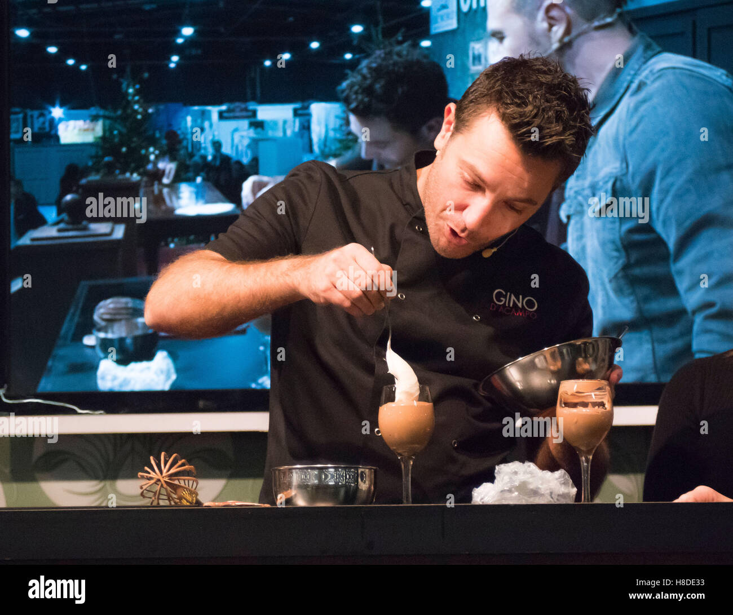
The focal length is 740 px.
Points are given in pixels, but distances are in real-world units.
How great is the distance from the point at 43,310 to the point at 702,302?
2.12m

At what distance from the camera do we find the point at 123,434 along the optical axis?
7.91 ft

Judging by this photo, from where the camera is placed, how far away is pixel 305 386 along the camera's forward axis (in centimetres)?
166

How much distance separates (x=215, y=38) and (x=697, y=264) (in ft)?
5.68

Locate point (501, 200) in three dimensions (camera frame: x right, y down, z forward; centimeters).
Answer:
(27, -22, 150)

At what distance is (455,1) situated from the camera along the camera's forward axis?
7.92ft

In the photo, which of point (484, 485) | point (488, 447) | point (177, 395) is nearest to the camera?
point (484, 485)

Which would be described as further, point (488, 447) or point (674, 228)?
point (674, 228)

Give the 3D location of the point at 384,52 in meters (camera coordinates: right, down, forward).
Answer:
(0.06, -0.83, 2.41)

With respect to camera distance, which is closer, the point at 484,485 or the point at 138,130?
the point at 484,485

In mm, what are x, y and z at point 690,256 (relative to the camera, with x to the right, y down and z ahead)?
(1053, -165, 2398)

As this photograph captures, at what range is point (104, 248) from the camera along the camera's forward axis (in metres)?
2.38

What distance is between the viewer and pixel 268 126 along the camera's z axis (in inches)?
95.6

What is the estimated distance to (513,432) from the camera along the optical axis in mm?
1695

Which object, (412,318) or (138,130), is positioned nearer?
(412,318)

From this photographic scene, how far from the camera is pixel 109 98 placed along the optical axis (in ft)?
7.81

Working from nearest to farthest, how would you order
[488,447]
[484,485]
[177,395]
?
[484,485] → [488,447] → [177,395]

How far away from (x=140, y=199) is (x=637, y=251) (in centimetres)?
162

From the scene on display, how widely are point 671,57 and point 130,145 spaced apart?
1796 millimetres

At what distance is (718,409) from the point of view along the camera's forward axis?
2018 millimetres

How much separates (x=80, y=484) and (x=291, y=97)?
1441 millimetres

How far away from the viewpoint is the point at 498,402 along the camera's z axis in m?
1.57

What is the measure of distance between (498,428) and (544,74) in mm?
777
